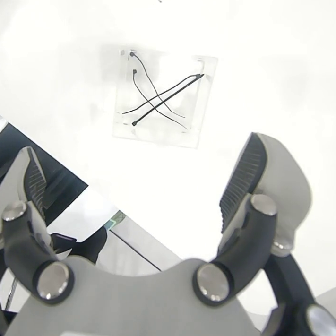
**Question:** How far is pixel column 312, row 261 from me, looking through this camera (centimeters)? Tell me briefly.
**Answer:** From the lens, pixel column 312, row 261 is about 35.6 cm away.

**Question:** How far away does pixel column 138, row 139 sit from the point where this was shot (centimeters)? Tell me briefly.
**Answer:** The z-distance from the camera to pixel column 138, row 139 is 26.5 cm.

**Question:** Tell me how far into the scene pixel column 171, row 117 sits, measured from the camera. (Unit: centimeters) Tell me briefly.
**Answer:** The depth of pixel column 171, row 117 is 25.3 cm.

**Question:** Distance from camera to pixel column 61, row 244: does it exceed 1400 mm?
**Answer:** no

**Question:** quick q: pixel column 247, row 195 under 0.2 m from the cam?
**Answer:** yes

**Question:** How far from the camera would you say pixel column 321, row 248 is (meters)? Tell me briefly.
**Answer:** From the lens, pixel column 321, row 248 is about 0.345 m away.

